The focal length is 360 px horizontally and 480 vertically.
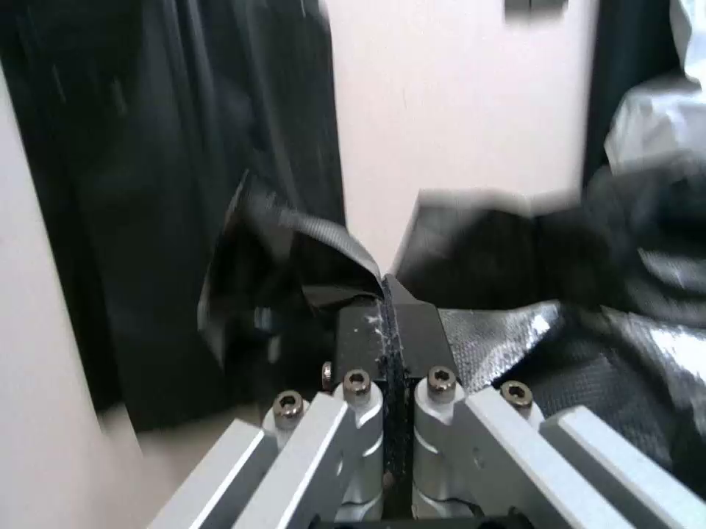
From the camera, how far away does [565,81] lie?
469 mm

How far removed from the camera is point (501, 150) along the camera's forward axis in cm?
45.8

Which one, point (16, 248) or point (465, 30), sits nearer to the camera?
point (16, 248)

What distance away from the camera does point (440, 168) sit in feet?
1.510

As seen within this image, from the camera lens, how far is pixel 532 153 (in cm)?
48.2

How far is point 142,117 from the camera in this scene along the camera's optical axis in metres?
0.334

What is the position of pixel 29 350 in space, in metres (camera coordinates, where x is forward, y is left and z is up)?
(0.338, 0.309, -0.061)

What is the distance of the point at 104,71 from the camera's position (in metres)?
0.319

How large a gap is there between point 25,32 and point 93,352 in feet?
0.729

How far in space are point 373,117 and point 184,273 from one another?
0.264 metres

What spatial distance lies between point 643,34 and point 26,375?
74.4 cm

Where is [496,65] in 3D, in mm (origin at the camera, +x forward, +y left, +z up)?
(426, -171, 180)

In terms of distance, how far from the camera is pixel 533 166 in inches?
19.31

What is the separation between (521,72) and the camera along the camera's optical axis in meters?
0.436

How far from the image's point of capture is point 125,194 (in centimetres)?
33.4

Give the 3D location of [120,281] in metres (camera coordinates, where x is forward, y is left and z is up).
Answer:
(0.338, 0.222, -0.011)

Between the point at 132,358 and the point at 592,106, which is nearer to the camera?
the point at 132,358

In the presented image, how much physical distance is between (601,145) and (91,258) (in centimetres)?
63.1

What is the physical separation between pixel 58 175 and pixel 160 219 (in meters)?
0.086

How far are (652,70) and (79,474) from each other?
769 mm

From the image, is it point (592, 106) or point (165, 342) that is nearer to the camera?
point (165, 342)
